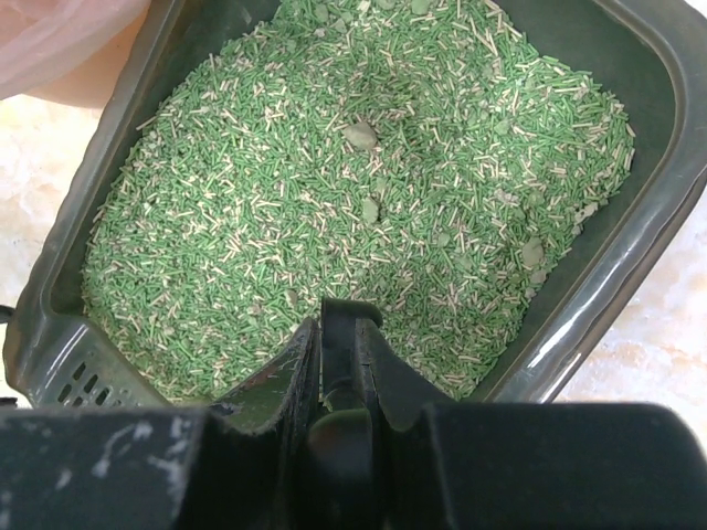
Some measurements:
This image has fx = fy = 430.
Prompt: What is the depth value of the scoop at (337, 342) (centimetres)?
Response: Depth: 14.5 centimetres.

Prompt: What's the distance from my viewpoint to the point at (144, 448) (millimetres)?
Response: I'd estimate 32 millimetres.

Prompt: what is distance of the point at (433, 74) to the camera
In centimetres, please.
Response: Maybe 24.4 centimetres.

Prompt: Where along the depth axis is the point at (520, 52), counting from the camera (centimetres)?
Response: Depth: 22.7 centimetres.

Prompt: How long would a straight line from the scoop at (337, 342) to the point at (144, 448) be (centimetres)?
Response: It's about 11.4 centimetres.

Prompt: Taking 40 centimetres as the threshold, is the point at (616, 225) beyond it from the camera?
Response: No

